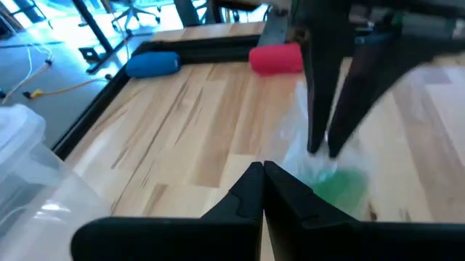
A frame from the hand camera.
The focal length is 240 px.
Question: Looking at this photo's reflection in a mirror, which side of the picture is the blue roll at [154, 64] on, right or left?
Answer: Right

Question: Pick the item nearer the photo's right edge: the blue roll at [154, 64] or the red roll at [273, 59]?
Answer: The red roll

